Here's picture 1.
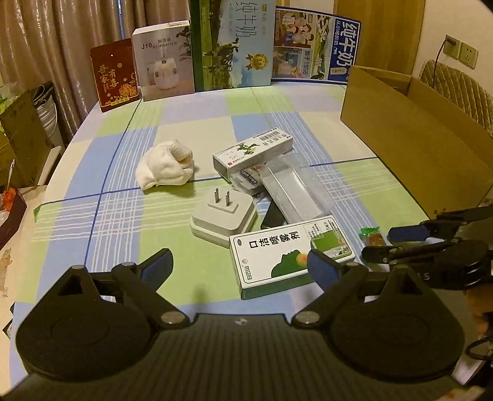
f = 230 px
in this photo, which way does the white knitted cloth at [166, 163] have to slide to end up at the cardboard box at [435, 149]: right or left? right
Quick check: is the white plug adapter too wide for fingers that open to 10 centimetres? no
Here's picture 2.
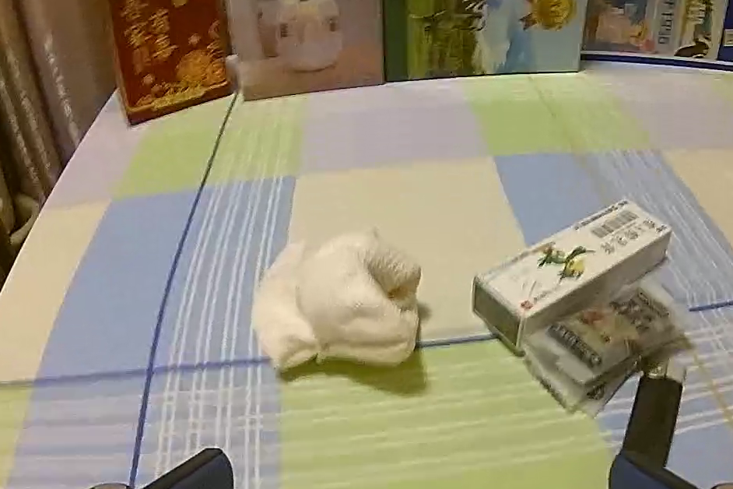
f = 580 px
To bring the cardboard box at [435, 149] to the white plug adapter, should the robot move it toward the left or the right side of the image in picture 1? left
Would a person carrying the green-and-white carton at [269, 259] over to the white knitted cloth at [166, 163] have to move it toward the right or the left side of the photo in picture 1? left
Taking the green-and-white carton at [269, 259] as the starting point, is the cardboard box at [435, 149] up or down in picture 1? up
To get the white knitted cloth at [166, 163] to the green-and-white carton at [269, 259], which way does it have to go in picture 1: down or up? down
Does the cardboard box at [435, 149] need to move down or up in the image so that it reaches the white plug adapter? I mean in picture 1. down
